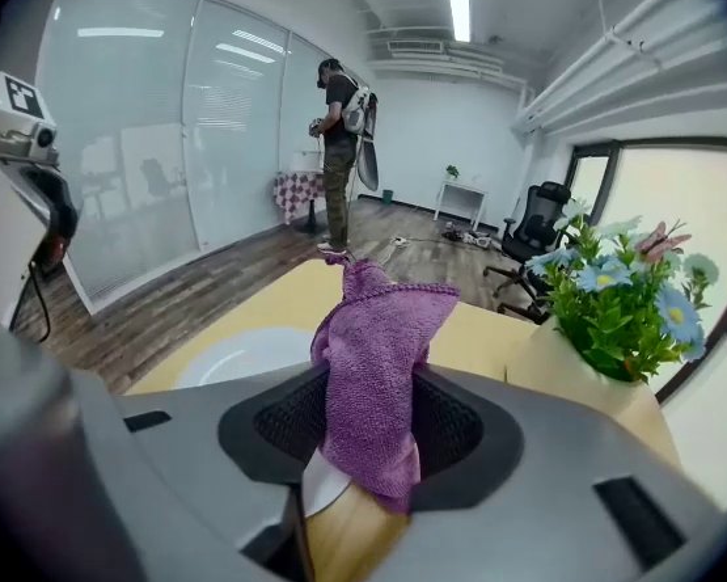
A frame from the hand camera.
Depth estimate for pixel (347, 134), please. Use m. Return JSON. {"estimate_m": 1.31}
Now find how far pixel (470, 319) is from the person at pixel (339, 156). Use m. Return JSON. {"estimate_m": 1.65}
2 m — is the person at pixel (339, 156) closer than that to the camera? Return JSON. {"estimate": true}
